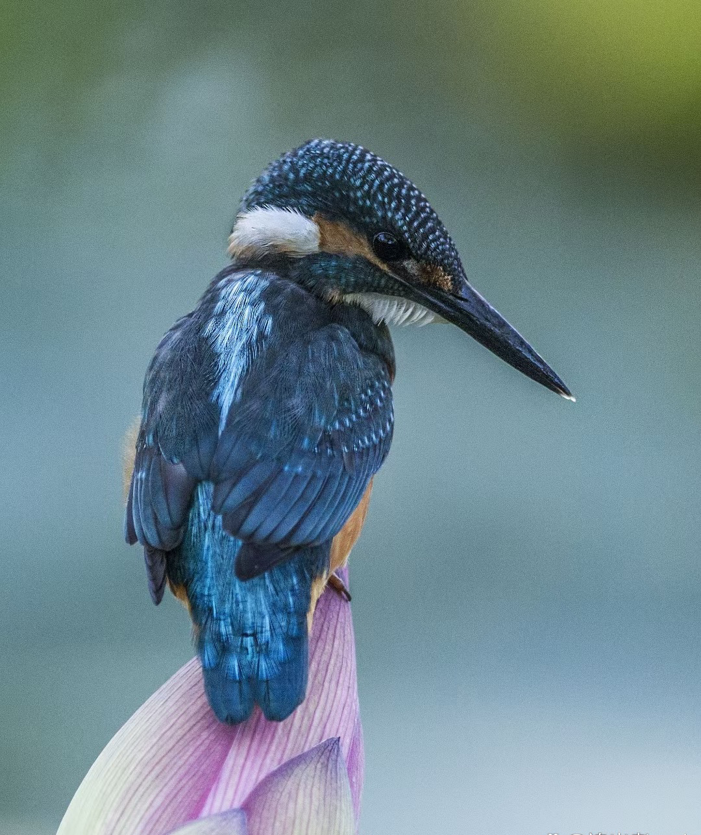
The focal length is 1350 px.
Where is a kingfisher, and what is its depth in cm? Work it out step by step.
Location: (287, 410)
Edges: (208, 698), (375, 156)
Size in the image = √((375 - 208)² + (698 - 156)²) = 567 px
Real size ≈ 11.2 cm
Distance from the camera = focal length × real size / size in the image = 1350 × 11.2 / 567 = 26.7 cm
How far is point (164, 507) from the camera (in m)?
0.250
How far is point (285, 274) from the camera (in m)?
0.283
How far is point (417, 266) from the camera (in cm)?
26.8
